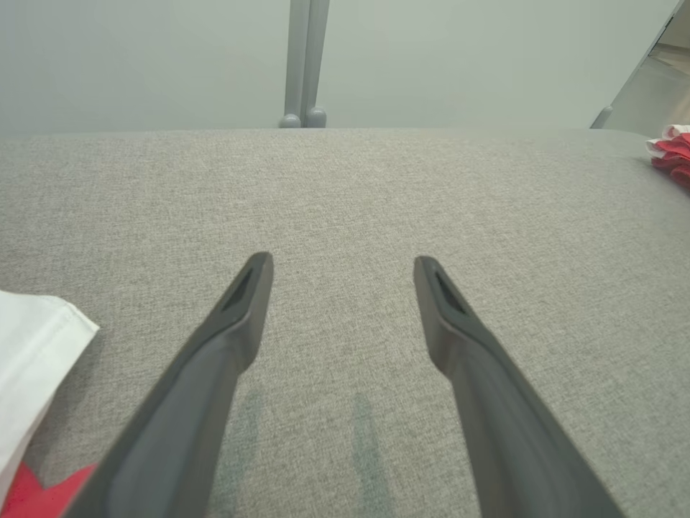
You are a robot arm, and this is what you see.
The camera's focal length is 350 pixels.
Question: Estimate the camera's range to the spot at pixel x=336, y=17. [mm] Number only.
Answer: 530

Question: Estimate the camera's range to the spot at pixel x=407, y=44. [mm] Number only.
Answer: 612

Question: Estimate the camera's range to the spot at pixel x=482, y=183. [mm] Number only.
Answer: 298

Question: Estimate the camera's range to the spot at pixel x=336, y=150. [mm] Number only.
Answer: 306

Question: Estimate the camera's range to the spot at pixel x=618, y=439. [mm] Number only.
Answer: 167

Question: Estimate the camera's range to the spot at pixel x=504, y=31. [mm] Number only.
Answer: 672

